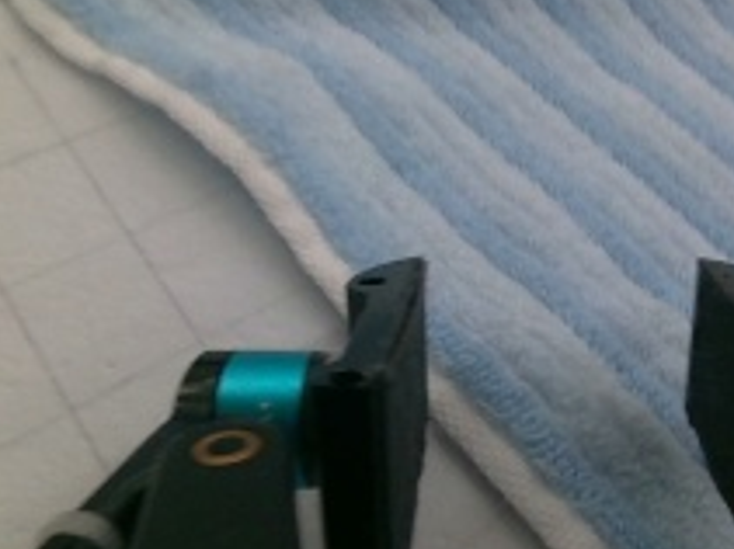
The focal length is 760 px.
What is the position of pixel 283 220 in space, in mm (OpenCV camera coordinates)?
(-14, -9, 134)

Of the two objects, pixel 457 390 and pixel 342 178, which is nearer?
pixel 457 390

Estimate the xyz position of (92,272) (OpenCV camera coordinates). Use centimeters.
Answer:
(-4.2, 0.0, 12.6)

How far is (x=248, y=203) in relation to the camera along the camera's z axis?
136mm

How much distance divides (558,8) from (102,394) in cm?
12.9

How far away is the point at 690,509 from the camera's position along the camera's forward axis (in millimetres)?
107

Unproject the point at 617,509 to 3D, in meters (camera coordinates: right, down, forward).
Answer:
(0.037, 0.035, 0.107)

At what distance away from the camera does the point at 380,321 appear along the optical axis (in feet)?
0.269

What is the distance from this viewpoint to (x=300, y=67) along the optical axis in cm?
15.6

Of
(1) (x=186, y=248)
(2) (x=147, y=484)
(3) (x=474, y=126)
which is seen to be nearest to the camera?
(2) (x=147, y=484)

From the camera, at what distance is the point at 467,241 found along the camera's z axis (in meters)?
0.134

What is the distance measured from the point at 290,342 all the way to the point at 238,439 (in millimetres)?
50

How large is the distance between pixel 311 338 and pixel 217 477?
5.6 centimetres

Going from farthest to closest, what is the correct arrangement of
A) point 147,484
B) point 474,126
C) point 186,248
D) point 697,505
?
1. point 474,126
2. point 186,248
3. point 697,505
4. point 147,484

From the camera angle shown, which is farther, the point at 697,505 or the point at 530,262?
the point at 530,262

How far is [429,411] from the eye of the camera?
0.115 m

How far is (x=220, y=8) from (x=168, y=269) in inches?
2.61

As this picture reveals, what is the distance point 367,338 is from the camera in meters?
0.078

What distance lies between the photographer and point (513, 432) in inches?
4.47

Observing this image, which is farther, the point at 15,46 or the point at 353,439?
the point at 15,46

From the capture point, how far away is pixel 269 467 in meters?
0.066

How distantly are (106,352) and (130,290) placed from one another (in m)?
0.011

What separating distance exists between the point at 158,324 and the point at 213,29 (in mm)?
70
